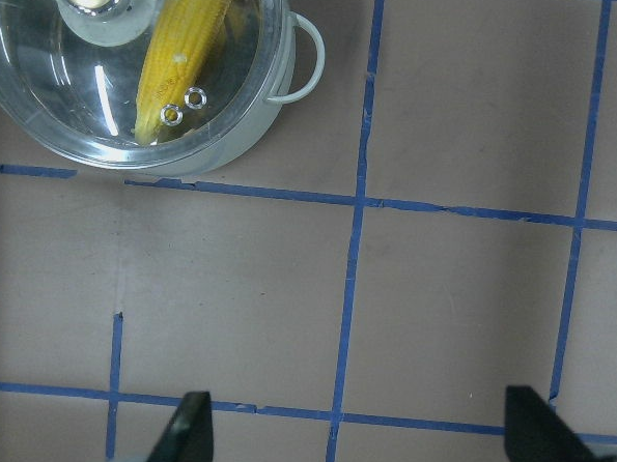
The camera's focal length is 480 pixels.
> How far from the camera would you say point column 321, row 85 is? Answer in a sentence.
Measured from the camera, point column 321, row 85 is 0.500 meters away.
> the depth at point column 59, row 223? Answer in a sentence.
The picture puts point column 59, row 223 at a depth of 0.519 meters.
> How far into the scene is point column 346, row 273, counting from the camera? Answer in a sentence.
Point column 346, row 273 has a depth from the camera of 0.518 meters.
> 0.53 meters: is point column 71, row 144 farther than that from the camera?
nope
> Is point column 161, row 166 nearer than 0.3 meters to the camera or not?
nope
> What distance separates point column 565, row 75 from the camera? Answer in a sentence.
The distance from the camera to point column 565, row 75 is 0.494 meters.
